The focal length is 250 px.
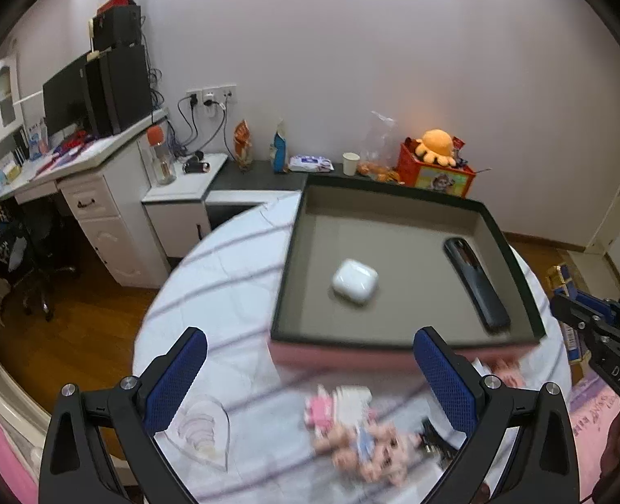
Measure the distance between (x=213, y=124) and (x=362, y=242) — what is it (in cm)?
104.9

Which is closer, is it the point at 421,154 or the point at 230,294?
the point at 230,294

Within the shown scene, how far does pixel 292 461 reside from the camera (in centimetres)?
14.7

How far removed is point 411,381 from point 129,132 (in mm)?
1107

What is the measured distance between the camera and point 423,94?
87.9 centimetres

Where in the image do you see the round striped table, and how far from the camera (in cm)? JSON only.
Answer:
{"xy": [216, 282], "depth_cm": 26.7}

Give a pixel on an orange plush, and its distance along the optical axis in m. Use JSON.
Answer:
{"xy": [436, 144], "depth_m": 0.891}

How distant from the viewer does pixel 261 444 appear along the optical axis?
156 mm

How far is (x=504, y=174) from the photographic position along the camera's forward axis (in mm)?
1115

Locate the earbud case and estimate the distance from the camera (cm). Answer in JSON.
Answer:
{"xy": [355, 281], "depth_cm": 25.2}

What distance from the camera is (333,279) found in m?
0.258

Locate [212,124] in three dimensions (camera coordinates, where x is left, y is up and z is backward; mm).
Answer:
(459, 605, -1011)

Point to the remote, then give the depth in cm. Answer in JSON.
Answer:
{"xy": [475, 286], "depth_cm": 26.2}

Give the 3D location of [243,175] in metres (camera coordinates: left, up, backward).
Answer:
(0.291, 0.337, -1.042)

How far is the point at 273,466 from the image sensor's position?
14.2 cm

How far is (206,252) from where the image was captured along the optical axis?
300 mm

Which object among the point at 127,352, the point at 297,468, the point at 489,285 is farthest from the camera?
the point at 127,352

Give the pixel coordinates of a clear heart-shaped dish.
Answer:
(204,433)

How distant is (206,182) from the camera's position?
3.087ft

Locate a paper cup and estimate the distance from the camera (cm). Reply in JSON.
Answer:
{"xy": [351, 163], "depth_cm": 104.6}

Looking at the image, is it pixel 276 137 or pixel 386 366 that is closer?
pixel 386 366

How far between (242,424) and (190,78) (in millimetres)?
1254

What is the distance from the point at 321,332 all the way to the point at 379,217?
202 mm
